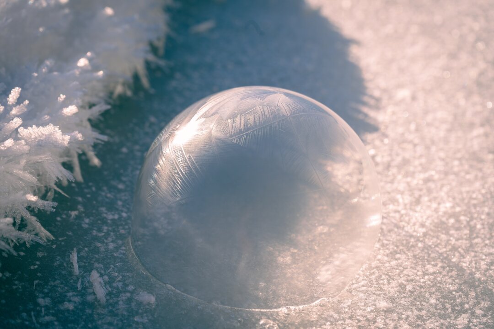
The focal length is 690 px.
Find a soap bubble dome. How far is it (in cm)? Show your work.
Pixel: (255, 200)
Endpoints: (133, 210), (378, 193)
Apparent size = sqrt((378 - 133)^2 + (210 - 193)^2) = 246 px
Real size ≈ 5.9 cm
Depth = focal length * real size / apparent size = 690 * 5.9 / 246 = 16.5 cm
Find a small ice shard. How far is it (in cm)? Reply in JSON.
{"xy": [98, 286], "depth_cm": 16.7}
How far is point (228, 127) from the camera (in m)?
0.165
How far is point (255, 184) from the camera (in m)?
0.158
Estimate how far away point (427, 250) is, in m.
0.192
